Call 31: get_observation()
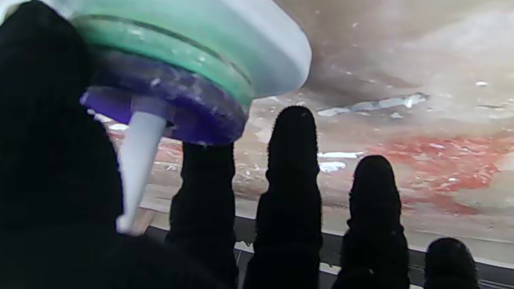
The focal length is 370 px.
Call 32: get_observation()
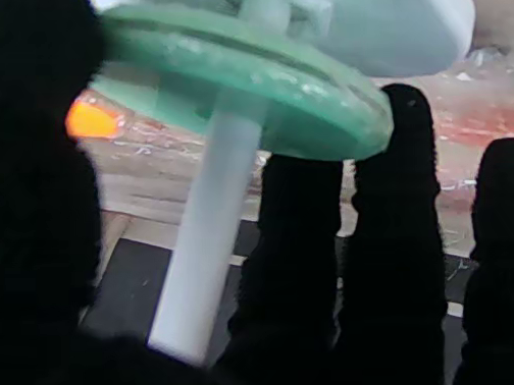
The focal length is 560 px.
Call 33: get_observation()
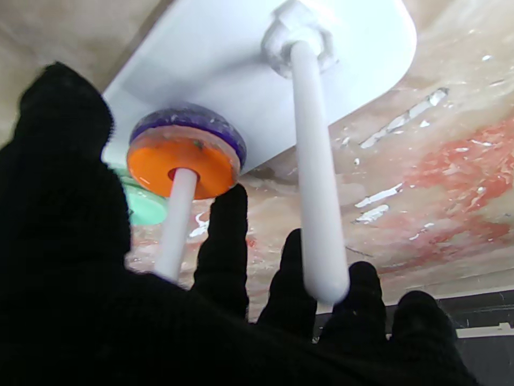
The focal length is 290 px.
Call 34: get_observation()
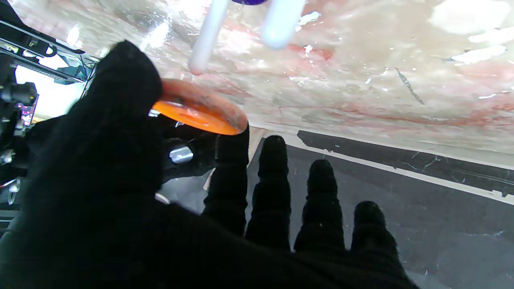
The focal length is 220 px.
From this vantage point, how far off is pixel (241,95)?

Pixel (241,95) lies at roughly 47.9 centimetres from the camera.

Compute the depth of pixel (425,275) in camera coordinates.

Pixel (425,275) has a depth from the camera of 37.7 centimetres.

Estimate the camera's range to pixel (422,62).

From the viewpoint of this photo, pixel (422,62) is 19.9 centimetres away.

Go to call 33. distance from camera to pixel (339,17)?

The depth at pixel (339,17) is 10.0 centimetres.

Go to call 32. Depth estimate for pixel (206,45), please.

The range from the camera to pixel (206,45) is 8.7 centimetres.

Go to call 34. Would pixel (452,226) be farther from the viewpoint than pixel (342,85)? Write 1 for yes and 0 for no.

1

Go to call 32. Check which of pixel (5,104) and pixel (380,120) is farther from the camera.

Of the two, pixel (5,104) and pixel (380,120), the farther is pixel (380,120).

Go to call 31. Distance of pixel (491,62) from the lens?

The estimated depth of pixel (491,62) from the camera is 11.2 centimetres.

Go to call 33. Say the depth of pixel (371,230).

By my estimate, pixel (371,230) is 28.1 centimetres from the camera.

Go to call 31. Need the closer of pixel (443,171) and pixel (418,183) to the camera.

Pixel (443,171) and pixel (418,183) differ in depth, and the closer of them is pixel (443,171).

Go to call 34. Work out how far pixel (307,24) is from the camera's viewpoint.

Measured from the camera, pixel (307,24) is 19.4 centimetres away.

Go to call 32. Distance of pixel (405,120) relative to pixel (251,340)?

Pixel (251,340) and pixel (405,120) sit about 6.2 centimetres from each other.

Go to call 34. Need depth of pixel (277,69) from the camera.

Pixel (277,69) is at a depth of 29.8 centimetres.

